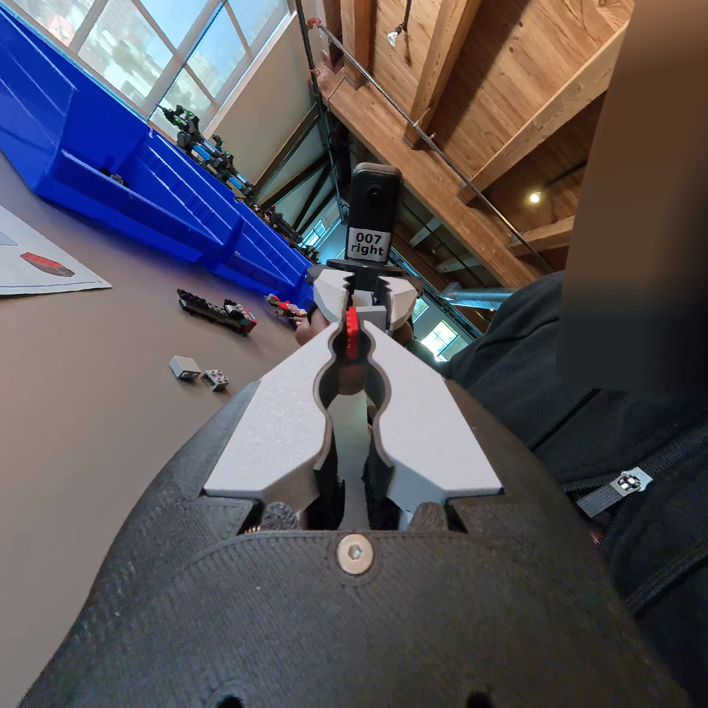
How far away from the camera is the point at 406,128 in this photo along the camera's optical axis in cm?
437.3

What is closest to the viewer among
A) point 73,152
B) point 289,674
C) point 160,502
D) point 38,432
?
point 289,674

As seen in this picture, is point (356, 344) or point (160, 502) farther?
point (356, 344)

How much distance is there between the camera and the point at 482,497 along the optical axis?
63 mm

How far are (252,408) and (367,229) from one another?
238 mm

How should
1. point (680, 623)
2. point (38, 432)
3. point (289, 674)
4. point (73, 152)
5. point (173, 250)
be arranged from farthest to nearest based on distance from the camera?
point (73, 152) → point (173, 250) → point (680, 623) → point (38, 432) → point (289, 674)

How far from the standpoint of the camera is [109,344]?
20.3 centimetres

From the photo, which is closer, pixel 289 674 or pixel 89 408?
pixel 289 674

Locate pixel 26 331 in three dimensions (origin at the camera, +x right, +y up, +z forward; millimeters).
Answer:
(-183, 13, 166)

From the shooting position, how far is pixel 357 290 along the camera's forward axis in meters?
0.269

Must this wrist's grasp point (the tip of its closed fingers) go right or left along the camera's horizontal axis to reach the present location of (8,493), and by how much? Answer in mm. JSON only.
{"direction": "left", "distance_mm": 127}

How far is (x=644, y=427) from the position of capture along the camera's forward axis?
0.214 m

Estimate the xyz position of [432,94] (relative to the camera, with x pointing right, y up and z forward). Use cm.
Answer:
(90.4, 298.4, 341.2)

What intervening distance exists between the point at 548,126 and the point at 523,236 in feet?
6.932

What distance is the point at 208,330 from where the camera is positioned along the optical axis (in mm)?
322

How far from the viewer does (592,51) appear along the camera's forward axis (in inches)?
88.92

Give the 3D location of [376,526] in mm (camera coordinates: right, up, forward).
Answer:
(20, -151, 260)

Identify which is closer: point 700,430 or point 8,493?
point 8,493

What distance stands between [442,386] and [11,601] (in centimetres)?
14.8

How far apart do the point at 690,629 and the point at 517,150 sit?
13.366 feet

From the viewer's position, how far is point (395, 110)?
4550mm

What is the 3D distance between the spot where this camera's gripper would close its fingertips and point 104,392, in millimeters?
150

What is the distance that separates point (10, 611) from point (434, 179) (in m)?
5.612

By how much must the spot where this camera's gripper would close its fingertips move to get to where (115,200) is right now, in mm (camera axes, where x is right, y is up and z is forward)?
(-251, 145, 160)

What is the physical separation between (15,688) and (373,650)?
114 mm

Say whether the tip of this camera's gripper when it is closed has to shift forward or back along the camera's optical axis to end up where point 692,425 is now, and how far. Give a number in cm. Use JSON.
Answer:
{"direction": "forward", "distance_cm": 4.4}

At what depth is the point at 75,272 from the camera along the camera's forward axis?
235 millimetres
